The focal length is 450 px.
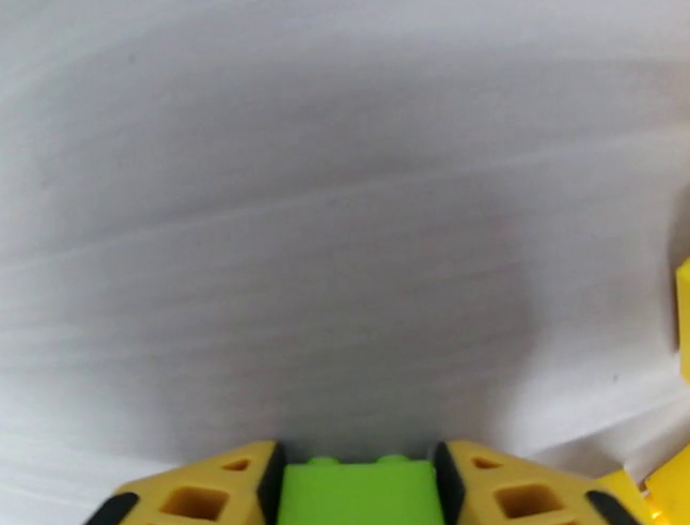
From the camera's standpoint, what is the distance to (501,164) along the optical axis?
0.231 ft

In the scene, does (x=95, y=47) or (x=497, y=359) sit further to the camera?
(x=497, y=359)

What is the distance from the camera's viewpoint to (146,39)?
0.062 m

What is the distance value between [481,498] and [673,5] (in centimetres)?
10.1

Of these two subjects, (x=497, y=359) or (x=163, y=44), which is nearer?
(x=163, y=44)

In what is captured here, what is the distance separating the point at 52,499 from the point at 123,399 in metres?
0.065

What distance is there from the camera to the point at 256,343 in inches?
3.18

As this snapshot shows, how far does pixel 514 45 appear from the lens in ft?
0.208

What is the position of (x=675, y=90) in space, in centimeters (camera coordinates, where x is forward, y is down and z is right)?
(6.5, -3.4, 6.6)

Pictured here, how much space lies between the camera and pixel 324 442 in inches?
3.51

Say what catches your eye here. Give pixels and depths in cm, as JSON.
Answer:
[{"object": "lime green lego", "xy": [359, 506], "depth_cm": 7.5}]

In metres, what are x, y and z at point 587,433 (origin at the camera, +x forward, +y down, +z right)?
(0.092, 0.042, 0.060)

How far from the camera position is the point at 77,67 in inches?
2.46

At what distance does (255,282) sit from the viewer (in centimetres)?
7.7

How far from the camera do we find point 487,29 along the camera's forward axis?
2.46 inches

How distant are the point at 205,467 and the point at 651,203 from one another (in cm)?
10.0

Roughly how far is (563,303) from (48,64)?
108mm
